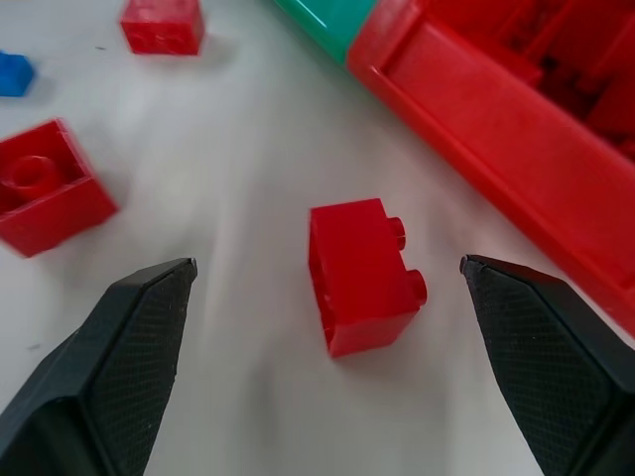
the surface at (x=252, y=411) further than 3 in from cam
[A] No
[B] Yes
B
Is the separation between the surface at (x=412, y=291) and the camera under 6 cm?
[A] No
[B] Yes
A
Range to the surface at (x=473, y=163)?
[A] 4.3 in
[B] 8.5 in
A
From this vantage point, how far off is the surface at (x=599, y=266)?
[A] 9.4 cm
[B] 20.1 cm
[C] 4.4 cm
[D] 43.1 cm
A
